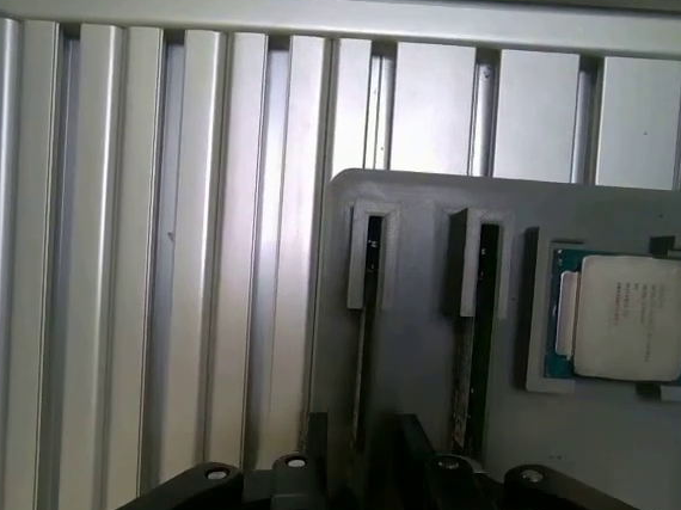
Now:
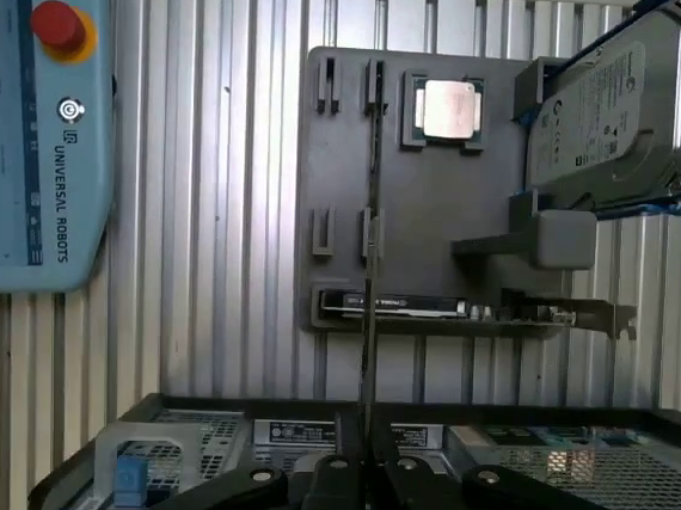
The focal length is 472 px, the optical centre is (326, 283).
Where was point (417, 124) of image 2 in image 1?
[559, 348]
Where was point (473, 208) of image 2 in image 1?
[660, 507]
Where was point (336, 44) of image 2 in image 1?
[389, 157]
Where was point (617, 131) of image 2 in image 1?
out of view
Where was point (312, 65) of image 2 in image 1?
[338, 205]
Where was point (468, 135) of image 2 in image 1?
[672, 375]
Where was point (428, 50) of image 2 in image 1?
[576, 170]
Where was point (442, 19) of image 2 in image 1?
[611, 108]
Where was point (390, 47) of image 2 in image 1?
[499, 164]
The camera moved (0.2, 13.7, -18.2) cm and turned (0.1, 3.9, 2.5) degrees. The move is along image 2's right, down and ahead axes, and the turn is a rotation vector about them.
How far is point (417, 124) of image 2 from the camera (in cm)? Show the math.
Same point in image 1: (559, 348)
Lens distortion: small
With the camera's turn undone = (559, 348) rotated by (-0.1, -3.9, -2.5) degrees = (523, 338)
Shift in y = 338 - 124 = 214 px
Pixels from centre = 338 - 283 = 55 px
Depth = (focal length * move down - pixels from centre * move ahead) / shift = (472 * 13.7 - 55 * (-18.2)) / 214 = (6466.4 - (-1001)) / 214 = 7467.4 / 214 = 34.9 cm
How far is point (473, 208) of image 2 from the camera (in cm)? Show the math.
Same point in image 1: (660, 507)
Lens distortion: small
With the camera's turn undone = (660, 507) rotated by (-0.1, -3.9, -2.5) degrees = (623, 485)
Shift in y = 485 - 208 = 277 px
Pixels from centre = 485 - 283 = 202 px
Depth = (focal length * move down - pixels from centre * move ahead) / shift = (472 * 13.7 - 202 * (-18.2)) / 277 = (6466.4 - (-3676.4)) / 277 = 10142.8 / 277 = 36.6 cm
